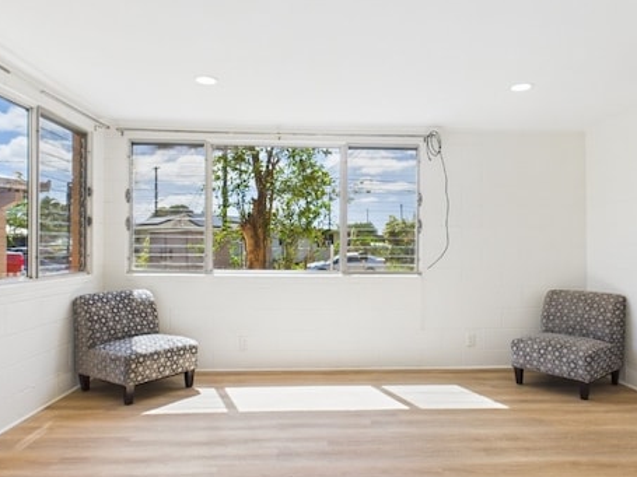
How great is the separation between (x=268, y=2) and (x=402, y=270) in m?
2.91

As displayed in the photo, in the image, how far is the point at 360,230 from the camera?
14.3ft

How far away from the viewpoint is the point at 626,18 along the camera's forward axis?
2.10 meters

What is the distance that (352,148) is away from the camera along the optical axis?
437cm

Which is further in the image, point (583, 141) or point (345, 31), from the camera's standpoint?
point (583, 141)

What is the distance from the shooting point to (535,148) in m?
4.25

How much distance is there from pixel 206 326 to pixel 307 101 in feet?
7.51

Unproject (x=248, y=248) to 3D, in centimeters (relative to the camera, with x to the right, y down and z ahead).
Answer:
(-70, 10, 437)

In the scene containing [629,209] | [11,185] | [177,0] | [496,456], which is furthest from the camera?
[629,209]

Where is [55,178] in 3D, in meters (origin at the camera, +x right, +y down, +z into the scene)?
(-2.05, -0.47, 3.47)

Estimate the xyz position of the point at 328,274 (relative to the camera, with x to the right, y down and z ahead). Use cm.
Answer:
(10, 36, 425)

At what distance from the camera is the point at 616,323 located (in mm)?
3522

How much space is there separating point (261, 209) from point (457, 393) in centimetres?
247

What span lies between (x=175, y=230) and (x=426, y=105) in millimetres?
2618

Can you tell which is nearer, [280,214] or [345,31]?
[345,31]

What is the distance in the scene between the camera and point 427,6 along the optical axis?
79.8 inches

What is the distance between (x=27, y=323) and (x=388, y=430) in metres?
2.57

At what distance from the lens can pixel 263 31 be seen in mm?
2328

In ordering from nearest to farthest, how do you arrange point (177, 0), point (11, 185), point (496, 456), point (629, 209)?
1. point (177, 0)
2. point (496, 456)
3. point (11, 185)
4. point (629, 209)

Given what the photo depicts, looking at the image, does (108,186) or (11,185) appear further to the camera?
(108,186)

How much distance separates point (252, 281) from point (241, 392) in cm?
104

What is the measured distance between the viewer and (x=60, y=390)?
11.5 ft

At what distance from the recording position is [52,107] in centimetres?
335
